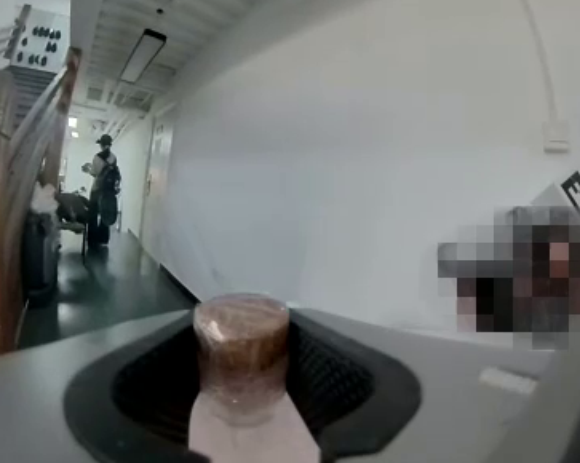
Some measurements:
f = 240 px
(1) Check if the spot at pixel (345, 209) is closer to camera than the spot at pixel (48, 50).
Solution: yes
(2) For the log: distance between the spot at pixel (333, 147) and the spot at pixel (345, 209) (metres)? Reply in plain English.
Solution: That's roughly 0.31 metres.
(3) How far is the spot at pixel (103, 96) from where the picture was taken (metres)? Reply in plain English.
Solution: 2.86 metres from the camera.
(4) For this image, determine the depth of the spot at pixel (74, 40). Report lengths in metres. Reply in plain English.
Solution: Roughly 1.28 metres from the viewpoint.
(5) closest to cam between the spot at pixel (173, 90) and the spot at pixel (333, 147)? Reply in plain English.
Solution: The spot at pixel (333, 147).
(6) If I'm looking through this camera, how far away is the spot at pixel (55, 312) (metres)? Reply in plain English.
Solution: The depth is 1.29 metres.
(7) Estimate the real-world distance between the spot at pixel (173, 90) and the spot at pixel (74, 40). Report lengths in metres. Reply in plain English.
Solution: approx 1.44 metres
